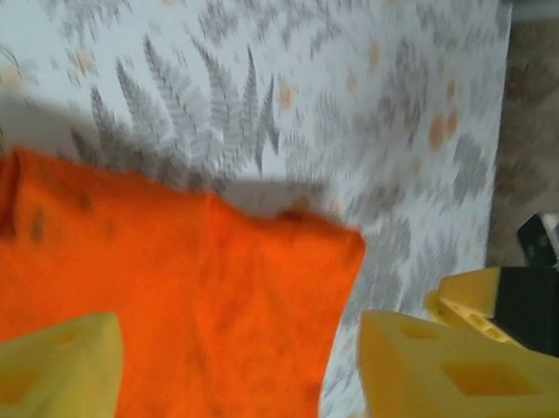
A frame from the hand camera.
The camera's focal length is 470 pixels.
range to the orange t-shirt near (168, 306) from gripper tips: 13.6 cm
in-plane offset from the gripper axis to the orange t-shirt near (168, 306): left 3.2 cm and down 8.6 cm
